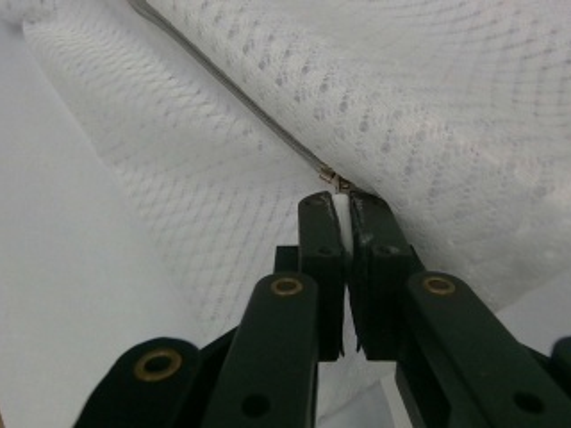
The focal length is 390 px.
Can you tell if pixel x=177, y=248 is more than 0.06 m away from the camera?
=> Yes.
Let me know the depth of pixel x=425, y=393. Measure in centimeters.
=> Approx. 6.4 cm.
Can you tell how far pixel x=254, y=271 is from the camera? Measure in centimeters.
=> Approx. 12.7 cm.
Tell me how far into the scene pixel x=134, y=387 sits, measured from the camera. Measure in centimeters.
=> Approx. 5.5 cm.
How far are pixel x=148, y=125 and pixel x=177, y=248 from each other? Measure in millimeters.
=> Approx. 61 mm.
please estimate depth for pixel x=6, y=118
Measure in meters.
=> Approx. 0.226 m.
